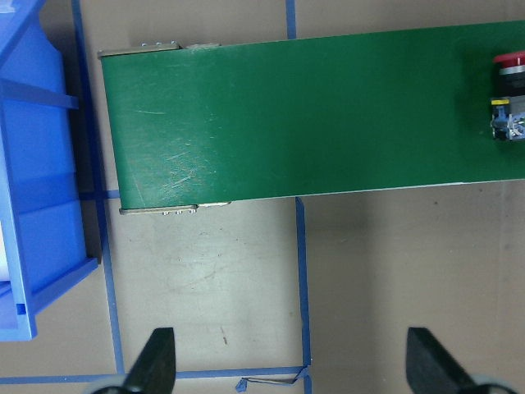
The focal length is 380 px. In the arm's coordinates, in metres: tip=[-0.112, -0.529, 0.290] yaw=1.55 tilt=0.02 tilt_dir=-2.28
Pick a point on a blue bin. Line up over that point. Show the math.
Blue bin: pixel (44, 262)
Spot straight below the gripper: (281, 221)
Error right in the image ≈ -0.237 m
Error up in the image ≈ -0.022 m
Image right, in the arm's axes = (cos(yaw), sin(yaw)) = (cos(1.55), sin(1.55)) = (0.021, 1.000)
Image up, in the arm's axes = (-sin(yaw), cos(yaw)) = (-1.000, 0.021)
Move = error right × image right + error up × image up = -0.237 × (0.021, 1.000) + (-0.022) × (-1.000, 0.021) = (0.017, -0.237) m
Goal = tip + move = (-0.112, -0.529) + (0.017, -0.237) = (-0.095, -0.766) m
Length of the move = √(0.017² + (-0.237)²) = 0.238 m
Lined up already (within 0.02 m)? 0.238 ≥ 0.02, so no
